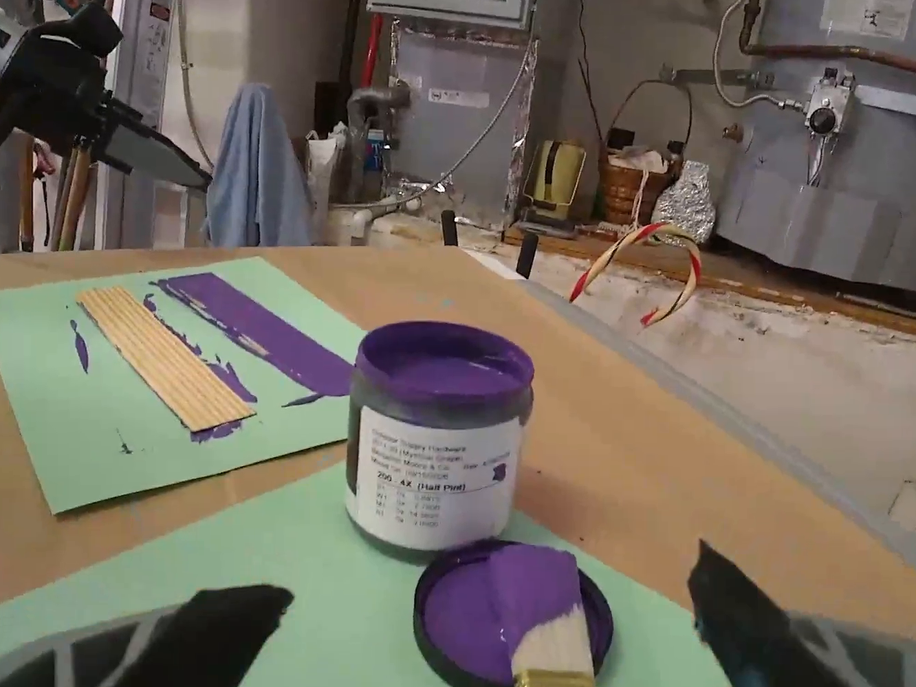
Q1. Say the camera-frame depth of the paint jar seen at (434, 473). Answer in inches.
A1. 9.7in

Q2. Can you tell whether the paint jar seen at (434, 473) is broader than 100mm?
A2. no

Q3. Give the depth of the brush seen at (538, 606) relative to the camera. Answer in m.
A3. 0.225m

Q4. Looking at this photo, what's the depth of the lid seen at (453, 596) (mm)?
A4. 247mm

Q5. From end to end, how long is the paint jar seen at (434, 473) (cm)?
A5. 9.9cm

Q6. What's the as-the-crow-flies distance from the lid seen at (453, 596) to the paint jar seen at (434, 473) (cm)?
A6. 4.7cm

